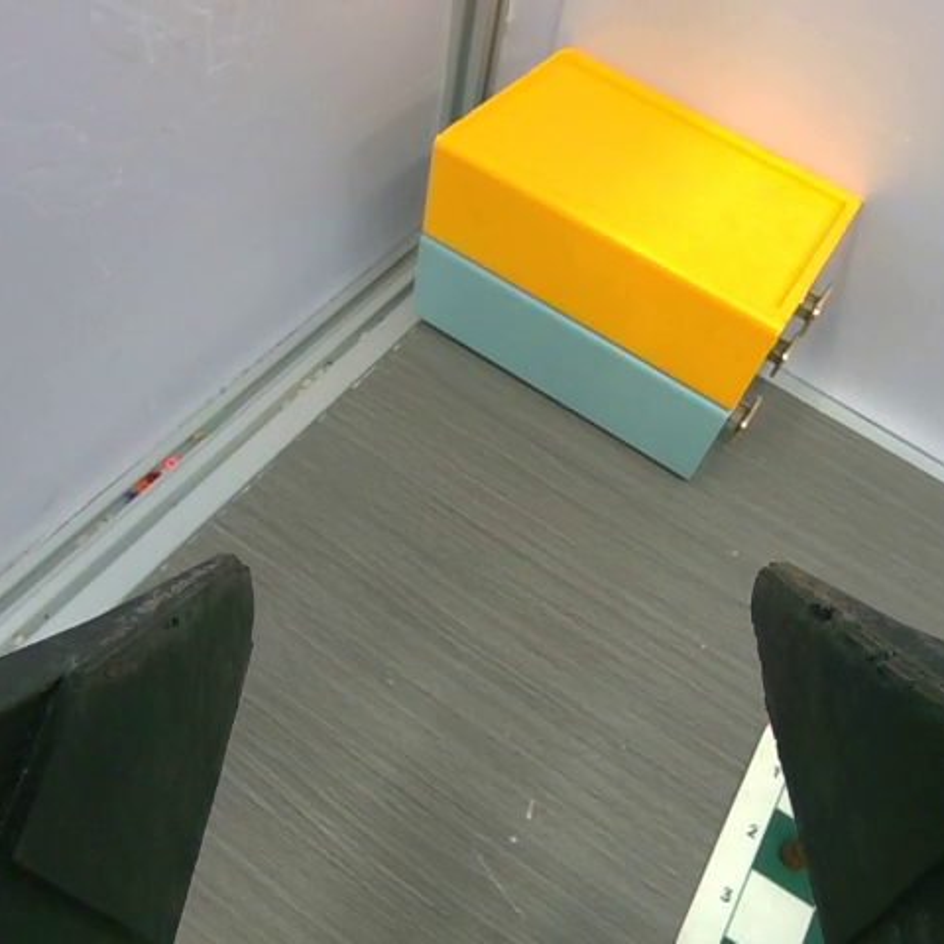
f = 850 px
### Distance of the teal box seen at (567, 362) from the lens?
55.9 centimeters

### What is the longest dimension of the teal box seen at (567, 362)?
22.6 centimeters

### Give me the depth of the yellow box seen at (628, 197).
50.4 centimeters

